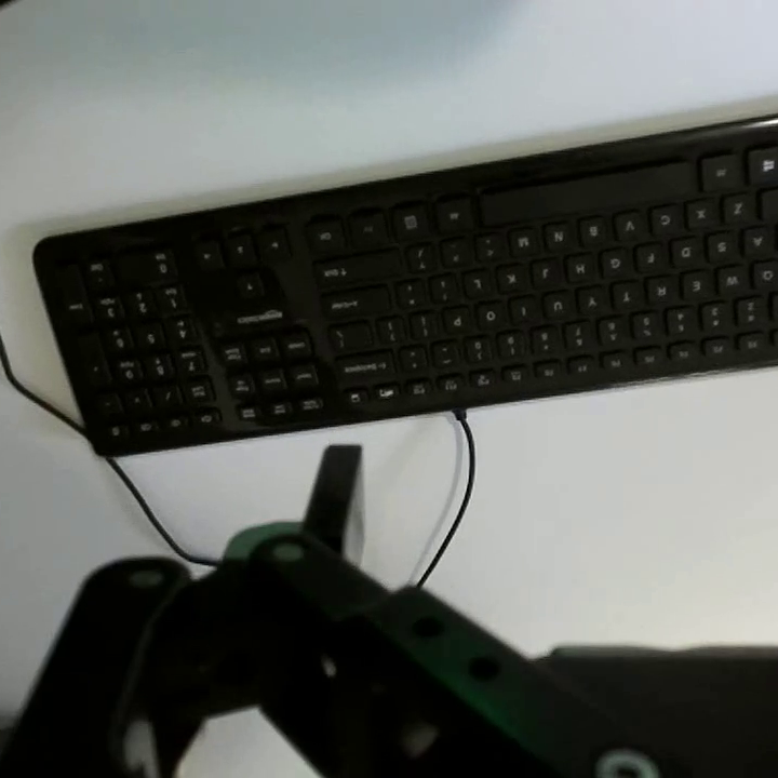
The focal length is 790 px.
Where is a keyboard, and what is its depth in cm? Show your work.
Location: (634, 260)
Opposite edges: (438, 171), (476, 405)
Apparent size = √((476 − 438)² + (405 − 171)²) = 237 px
Actual size ≈ 13.5 cm
Depth = focal length × actual size ÷ apparent size = 790 × 13.5 ÷ 237 = 45.0 cm
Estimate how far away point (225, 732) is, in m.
0.620
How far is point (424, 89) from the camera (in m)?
0.417
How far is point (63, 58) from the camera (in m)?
0.418
